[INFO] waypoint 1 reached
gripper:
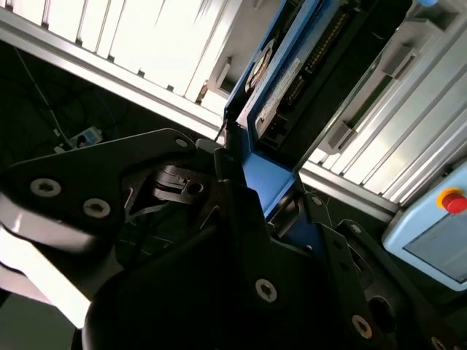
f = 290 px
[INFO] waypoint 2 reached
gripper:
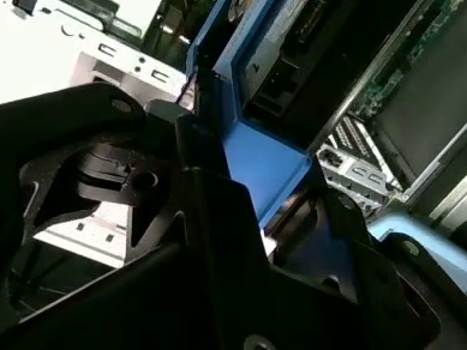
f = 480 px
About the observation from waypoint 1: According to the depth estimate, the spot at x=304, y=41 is 5 inches from the camera.
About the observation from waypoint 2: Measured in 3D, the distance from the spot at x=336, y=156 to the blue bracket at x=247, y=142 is 9 inches.
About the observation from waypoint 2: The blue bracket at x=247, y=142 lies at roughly 5 inches from the camera.
